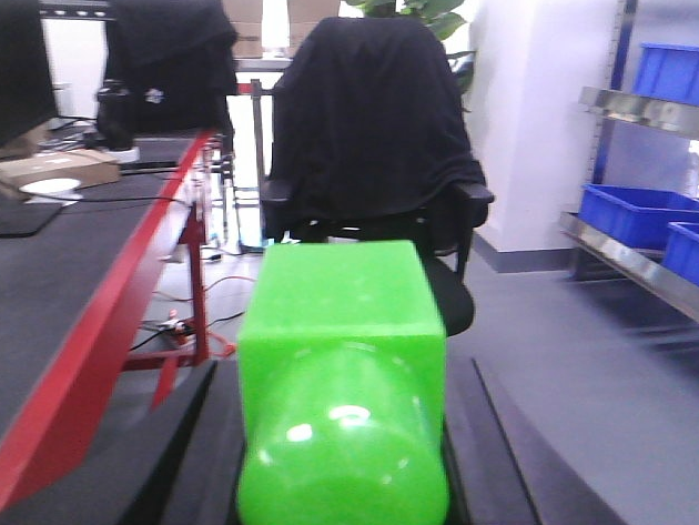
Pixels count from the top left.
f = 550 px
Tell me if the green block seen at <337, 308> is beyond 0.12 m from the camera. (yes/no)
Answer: no
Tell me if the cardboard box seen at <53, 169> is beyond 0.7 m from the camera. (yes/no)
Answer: yes
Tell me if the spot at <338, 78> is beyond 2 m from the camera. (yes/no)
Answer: no
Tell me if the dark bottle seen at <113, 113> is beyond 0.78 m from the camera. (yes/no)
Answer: yes
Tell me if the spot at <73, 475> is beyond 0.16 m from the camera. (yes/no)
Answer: no
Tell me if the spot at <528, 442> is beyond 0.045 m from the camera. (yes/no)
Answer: yes
